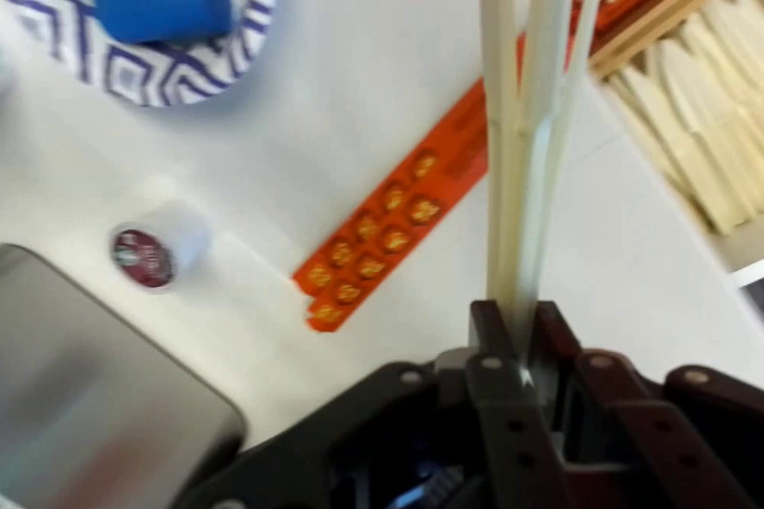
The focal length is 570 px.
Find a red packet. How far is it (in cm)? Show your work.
Pixel: (397, 220)
Edges: (378, 186), (428, 234)
Size in the image = √((428 − 378)² + (234 − 186)²) = 69 px
Real size ≈ 4.1 cm
Distance = focal length × real size / size in the image = 570 × 4.1 / 69 = 33.9 cm
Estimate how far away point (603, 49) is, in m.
0.35
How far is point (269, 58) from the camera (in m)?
0.30
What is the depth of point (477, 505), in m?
0.09
